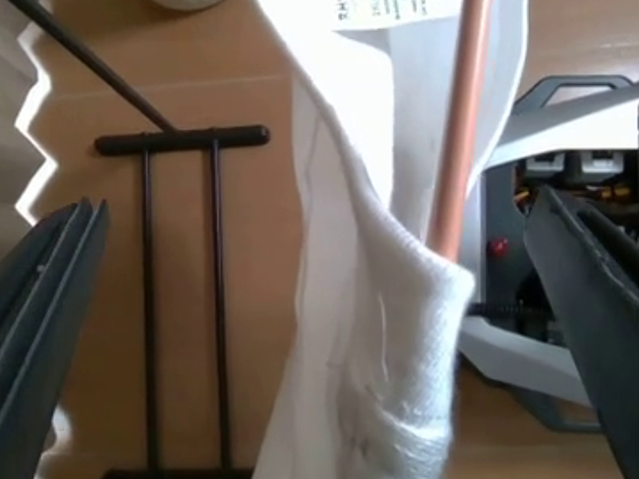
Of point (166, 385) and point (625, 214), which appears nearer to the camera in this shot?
point (625, 214)

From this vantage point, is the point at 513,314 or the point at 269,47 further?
the point at 269,47

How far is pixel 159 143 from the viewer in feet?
4.24

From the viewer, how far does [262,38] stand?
1.32 metres

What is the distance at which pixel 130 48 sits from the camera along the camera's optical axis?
4.406 ft

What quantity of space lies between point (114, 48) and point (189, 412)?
86.7 cm

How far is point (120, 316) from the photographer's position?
1.27 metres

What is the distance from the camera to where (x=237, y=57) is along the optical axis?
52.02 inches

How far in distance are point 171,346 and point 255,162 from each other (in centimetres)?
44.9

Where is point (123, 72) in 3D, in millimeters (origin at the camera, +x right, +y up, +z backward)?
(-469, 400, -1338)

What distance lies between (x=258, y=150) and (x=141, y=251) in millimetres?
351

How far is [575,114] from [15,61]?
108.8cm

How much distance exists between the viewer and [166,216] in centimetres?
128.8

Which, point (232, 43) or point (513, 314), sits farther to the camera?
point (232, 43)

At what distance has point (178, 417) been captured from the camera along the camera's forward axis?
123.9 centimetres

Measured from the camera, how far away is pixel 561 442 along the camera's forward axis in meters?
1.17

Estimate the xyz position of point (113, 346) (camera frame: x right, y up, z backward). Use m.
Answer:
(-0.466, -0.239, -1.260)

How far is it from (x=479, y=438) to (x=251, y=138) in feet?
2.60

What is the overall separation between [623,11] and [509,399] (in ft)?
2.83

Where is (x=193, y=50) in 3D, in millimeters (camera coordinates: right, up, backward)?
(-299, 443, -1331)

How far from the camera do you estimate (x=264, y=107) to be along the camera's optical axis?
4.278ft
